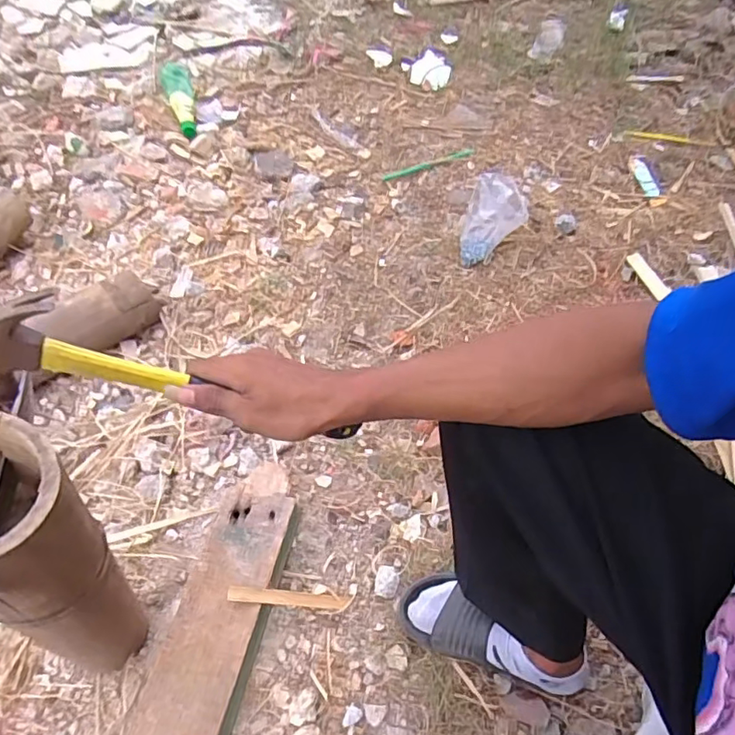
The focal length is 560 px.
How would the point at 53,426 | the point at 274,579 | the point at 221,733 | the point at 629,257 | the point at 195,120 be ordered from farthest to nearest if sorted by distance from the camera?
the point at 195,120 > the point at 629,257 > the point at 53,426 > the point at 274,579 > the point at 221,733

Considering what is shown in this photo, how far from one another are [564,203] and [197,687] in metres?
1.137

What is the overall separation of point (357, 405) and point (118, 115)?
1.345 meters

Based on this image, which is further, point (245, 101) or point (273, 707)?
point (245, 101)

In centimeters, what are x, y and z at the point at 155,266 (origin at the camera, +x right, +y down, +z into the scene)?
(-41.5, -19.1, 119.4)

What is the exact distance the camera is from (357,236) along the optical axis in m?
1.208

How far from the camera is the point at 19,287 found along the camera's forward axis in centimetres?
118.2

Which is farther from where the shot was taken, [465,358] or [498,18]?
[498,18]

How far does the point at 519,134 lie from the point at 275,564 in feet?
3.753

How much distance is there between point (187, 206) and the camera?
1285 millimetres

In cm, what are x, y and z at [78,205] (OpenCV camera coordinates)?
(-60.1, -32.9, 129.6)

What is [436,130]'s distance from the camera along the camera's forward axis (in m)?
1.415

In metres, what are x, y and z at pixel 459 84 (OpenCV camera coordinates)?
(0.248, -0.720, 1.542)

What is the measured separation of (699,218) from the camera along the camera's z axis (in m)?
1.207

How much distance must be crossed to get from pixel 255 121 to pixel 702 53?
4.184 feet

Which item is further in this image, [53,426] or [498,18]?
[498,18]

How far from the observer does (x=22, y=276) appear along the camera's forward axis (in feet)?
3.894

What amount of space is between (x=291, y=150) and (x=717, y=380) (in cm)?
126.2

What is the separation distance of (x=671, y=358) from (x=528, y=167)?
111.4 cm

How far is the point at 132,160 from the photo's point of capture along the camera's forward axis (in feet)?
4.486

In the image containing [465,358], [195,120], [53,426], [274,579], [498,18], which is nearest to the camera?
[465,358]

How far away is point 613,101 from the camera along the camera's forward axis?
148.0cm

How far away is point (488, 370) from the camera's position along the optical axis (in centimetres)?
38.9
